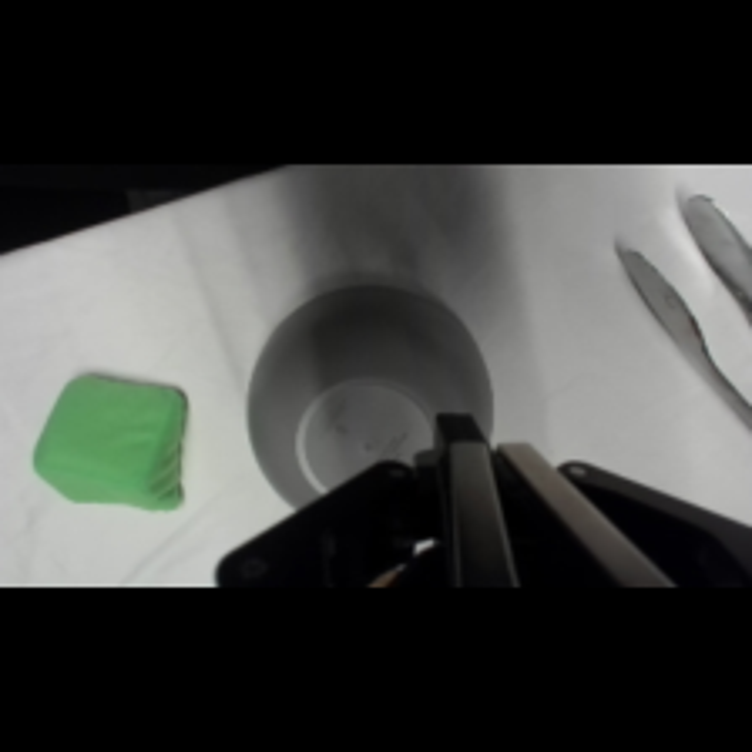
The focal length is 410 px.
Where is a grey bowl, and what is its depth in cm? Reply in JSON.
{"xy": [360, 391], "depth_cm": 22.4}
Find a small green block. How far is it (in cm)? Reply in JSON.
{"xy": [112, 441], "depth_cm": 26.4}
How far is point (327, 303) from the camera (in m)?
0.259
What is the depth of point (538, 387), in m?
0.293
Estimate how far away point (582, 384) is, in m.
0.292
